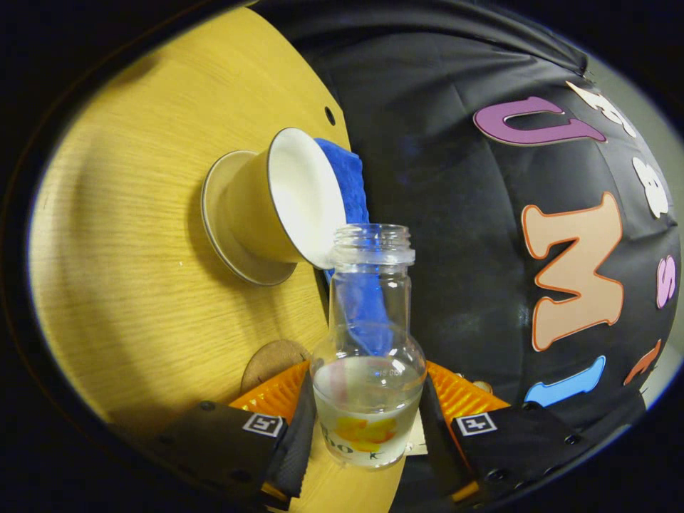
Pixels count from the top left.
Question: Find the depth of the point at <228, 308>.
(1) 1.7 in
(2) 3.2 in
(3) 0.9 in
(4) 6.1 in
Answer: 4

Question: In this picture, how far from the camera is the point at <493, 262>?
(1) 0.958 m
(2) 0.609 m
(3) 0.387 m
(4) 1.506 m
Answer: 3

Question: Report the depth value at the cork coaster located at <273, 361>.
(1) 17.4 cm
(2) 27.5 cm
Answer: 1

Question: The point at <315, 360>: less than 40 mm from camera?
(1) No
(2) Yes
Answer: 1

